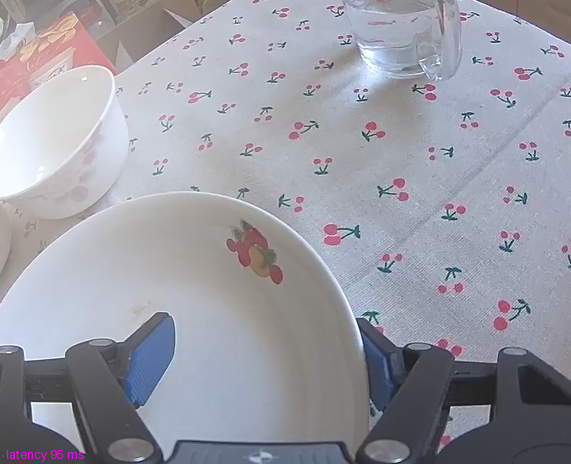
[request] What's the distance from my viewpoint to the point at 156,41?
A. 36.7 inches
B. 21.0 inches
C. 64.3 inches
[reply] A.
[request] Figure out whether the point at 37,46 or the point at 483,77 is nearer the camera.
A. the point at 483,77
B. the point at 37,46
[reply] A.
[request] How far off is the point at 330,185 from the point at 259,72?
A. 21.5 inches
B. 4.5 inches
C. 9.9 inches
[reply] B.
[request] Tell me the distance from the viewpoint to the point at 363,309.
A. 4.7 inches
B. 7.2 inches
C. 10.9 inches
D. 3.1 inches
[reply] B.
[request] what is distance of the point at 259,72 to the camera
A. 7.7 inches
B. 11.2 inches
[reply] B.
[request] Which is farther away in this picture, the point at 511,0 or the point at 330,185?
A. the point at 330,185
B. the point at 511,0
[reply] B.
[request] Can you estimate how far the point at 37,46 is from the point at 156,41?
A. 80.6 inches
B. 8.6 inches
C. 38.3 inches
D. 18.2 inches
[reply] D.
